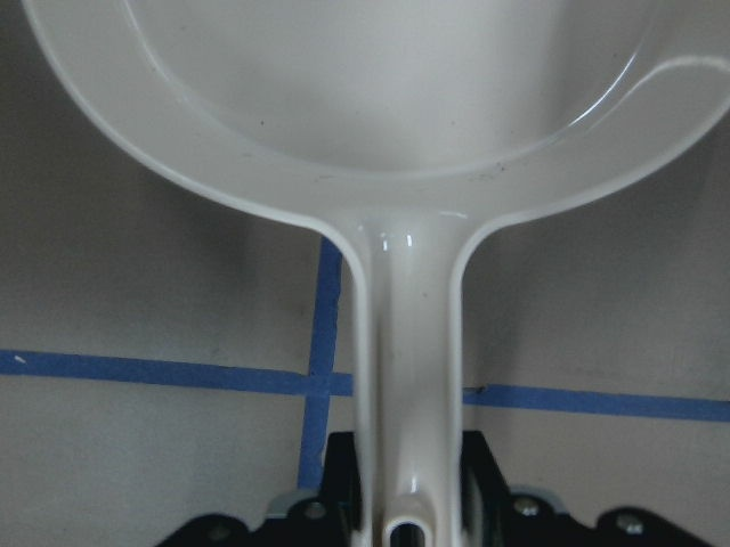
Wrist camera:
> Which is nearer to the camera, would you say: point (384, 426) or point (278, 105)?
point (384, 426)
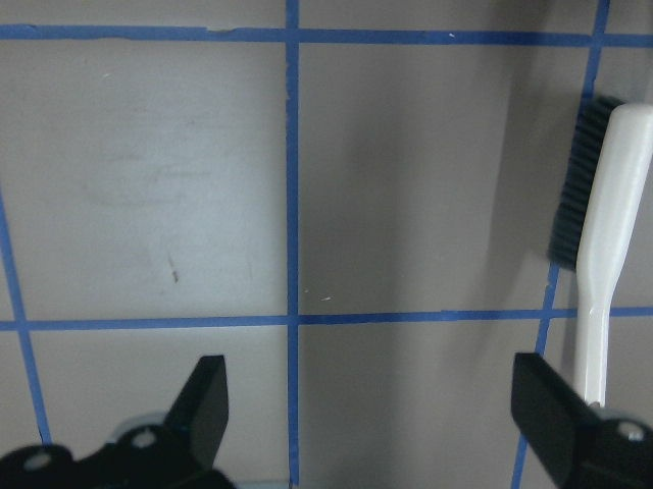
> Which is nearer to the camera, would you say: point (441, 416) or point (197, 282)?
point (197, 282)
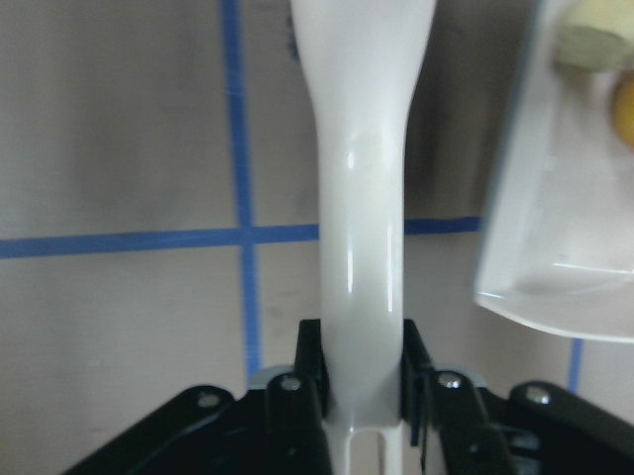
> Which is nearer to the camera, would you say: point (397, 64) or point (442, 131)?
point (397, 64)
